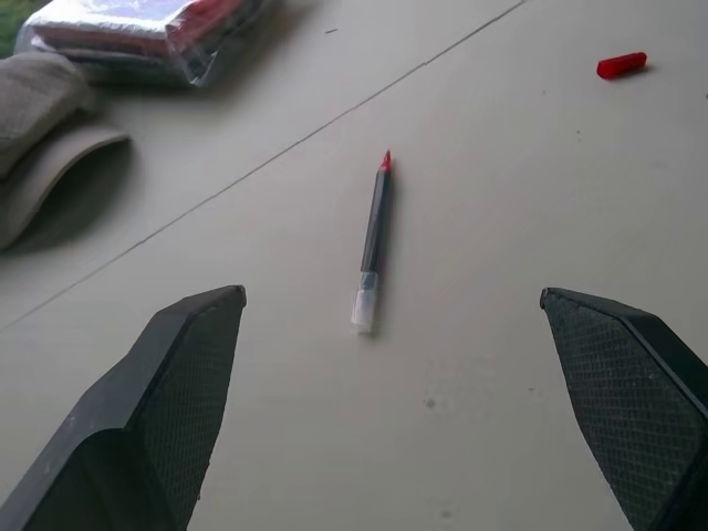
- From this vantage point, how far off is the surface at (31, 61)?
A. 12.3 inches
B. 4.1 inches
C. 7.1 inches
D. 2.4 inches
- A
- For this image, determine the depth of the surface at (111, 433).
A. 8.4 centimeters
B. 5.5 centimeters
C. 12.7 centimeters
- B
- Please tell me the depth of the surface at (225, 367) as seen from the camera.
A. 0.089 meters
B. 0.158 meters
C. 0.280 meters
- A
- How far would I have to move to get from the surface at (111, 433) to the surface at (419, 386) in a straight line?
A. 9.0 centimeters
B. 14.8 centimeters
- B
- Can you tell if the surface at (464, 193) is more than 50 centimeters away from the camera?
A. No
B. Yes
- A
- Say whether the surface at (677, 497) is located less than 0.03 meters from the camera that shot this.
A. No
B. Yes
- A
